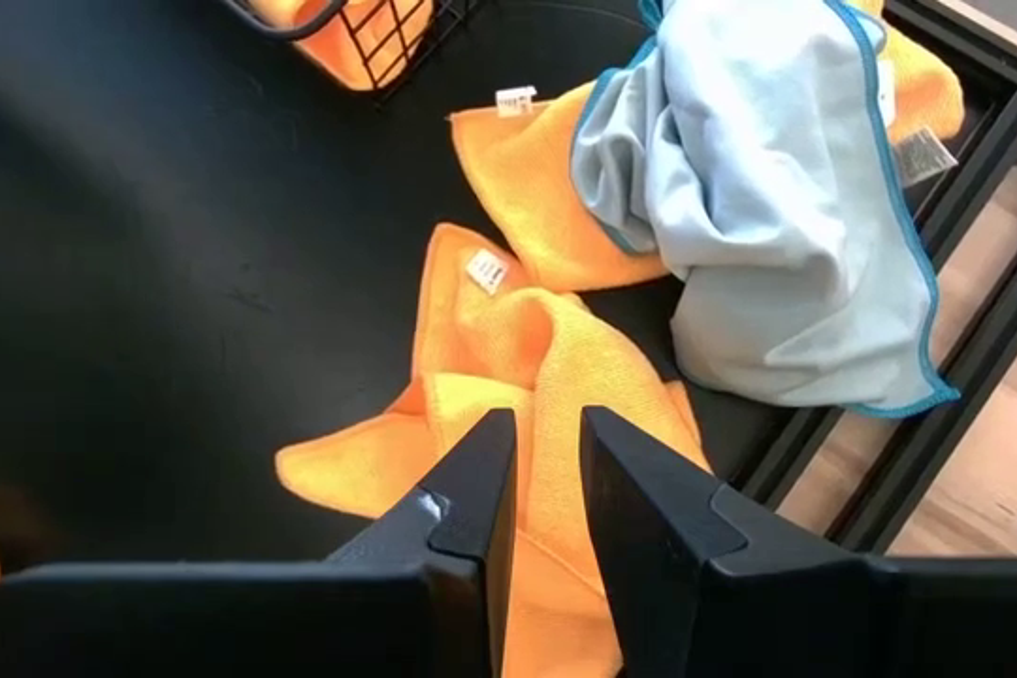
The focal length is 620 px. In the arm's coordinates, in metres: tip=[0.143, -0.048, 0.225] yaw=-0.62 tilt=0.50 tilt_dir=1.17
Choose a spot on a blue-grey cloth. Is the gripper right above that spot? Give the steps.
Blue-grey cloth: pixel (729, 162)
Spot straight below the gripper: (574, 424)
Gap right in the picture: about 0.068 m
Gap up in the picture: about 0.114 m
Picture right, in the arm's axes = (cos(yaw), sin(yaw)) = (cos(-0.62), sin(-0.62)) = (0.814, -0.581)
Picture up, in the arm's axes = (-sin(yaw), cos(yaw)) = (0.581, 0.814)
Move = gap right * picture right + gap up * picture up = 0.068 * (0.814, -0.581) + 0.114 * (0.581, 0.814) = (0.122, 0.053) m
New position = tip + move = (0.143, -0.048) + (0.122, 0.053) = (0.265, 0.005) m
Distance to move = sqrt(0.122^2 + 0.053^2) = 0.133 m
Lined up (within 0.02 m)? 0.133 >= 0.02, so no
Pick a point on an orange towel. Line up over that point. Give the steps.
Orange towel: pixel (927, 81)
Spot straight below the gripper: (574, 424)
Gap right in the picture: about 0.190 m
Gap up in the picture: about 0.183 m
Picture right, in the arm's axes = (cos(yaw), sin(yaw)) = (cos(-0.62), sin(-0.62)) = (0.814, -0.581)
Picture up, in the arm's axes = (-sin(yaw), cos(yaw)) = (0.581, 0.814)
Move = gap right * picture right + gap up * picture up = 0.190 * (0.814, -0.581) + 0.183 * (0.581, 0.814) = (0.261, 0.039) m
New position = tip + move = (0.143, -0.048) + (0.261, 0.039) = (0.404, -0.009) m
Distance to move = sqrt(0.261^2 + 0.039^2) = 0.264 m
Lined up before the move (within 0.02 m)? 0.264 >= 0.02, so no
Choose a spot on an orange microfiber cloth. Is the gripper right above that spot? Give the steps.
Orange microfiber cloth: pixel (513, 149)
Spot straight below the gripper: (574, 424)
Gap right in the picture: about -0.033 m
Gap up in the picture: about 0.153 m
Picture right, in the arm's axes = (cos(yaw), sin(yaw)) = (cos(-0.62), sin(-0.62)) = (0.814, -0.581)
Picture up, in the arm's axes = (-sin(yaw), cos(yaw)) = (0.581, 0.814)
Move = gap right * picture right + gap up * picture up = -0.033 * (0.814, -0.581) + 0.153 * (0.581, 0.814) = (0.062, 0.144) m
New position = tip + move = (0.143, -0.048) + (0.062, 0.144) = (0.205, 0.096) m
Distance to move = sqrt(0.062^2 + 0.144^2) = 0.157 m
Lined up (within 0.02 m)? 0.157 >= 0.02, so no
